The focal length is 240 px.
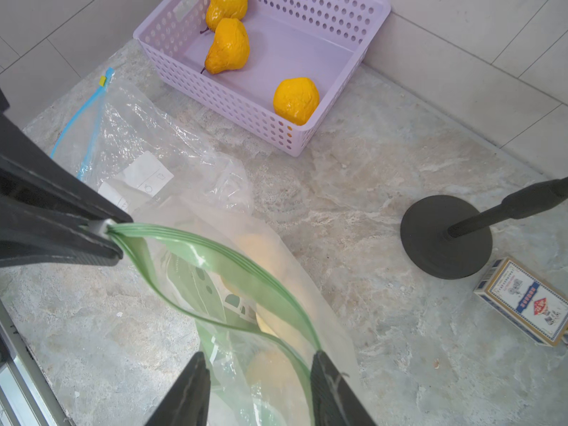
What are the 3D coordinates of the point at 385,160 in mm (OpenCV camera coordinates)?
(165, -79, 420)

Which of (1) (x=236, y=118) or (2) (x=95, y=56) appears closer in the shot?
(1) (x=236, y=118)

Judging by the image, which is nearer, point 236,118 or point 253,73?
point 236,118

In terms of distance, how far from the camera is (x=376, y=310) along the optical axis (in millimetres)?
344

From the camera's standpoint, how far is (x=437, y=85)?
42.9 centimetres

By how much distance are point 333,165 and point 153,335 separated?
1.224 ft

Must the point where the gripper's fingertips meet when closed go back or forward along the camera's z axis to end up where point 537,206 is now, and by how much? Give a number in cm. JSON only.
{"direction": "forward", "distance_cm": 15.9}

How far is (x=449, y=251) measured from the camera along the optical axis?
36.1cm

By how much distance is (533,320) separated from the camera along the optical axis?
333 mm

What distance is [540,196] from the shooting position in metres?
0.246

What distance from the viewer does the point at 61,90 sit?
1.683 ft

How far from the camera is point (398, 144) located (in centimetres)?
43.1

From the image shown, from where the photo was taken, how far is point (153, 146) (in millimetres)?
422

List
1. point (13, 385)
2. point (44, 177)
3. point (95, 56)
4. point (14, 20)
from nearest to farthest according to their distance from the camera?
point (44, 177), point (13, 385), point (14, 20), point (95, 56)

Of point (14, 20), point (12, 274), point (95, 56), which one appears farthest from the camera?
point (95, 56)

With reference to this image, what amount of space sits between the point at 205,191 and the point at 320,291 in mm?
239

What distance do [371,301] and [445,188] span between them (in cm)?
20.7

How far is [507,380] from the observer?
323mm

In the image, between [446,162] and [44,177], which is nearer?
[44,177]

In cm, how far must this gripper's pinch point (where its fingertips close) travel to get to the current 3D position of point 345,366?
27.3

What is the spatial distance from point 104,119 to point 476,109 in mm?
652

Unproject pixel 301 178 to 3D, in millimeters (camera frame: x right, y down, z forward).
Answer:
(27, -52, 407)

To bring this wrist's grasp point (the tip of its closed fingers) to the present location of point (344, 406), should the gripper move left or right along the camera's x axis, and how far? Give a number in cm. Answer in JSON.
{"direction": "right", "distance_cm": 2.6}

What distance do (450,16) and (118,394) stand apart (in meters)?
0.664

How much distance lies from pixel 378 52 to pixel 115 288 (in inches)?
22.78

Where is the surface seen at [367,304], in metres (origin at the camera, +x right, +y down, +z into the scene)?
(0.116, 0.122, 0.346)

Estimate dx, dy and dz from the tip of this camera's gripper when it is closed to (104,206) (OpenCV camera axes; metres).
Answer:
(-0.069, -0.058, 0.005)
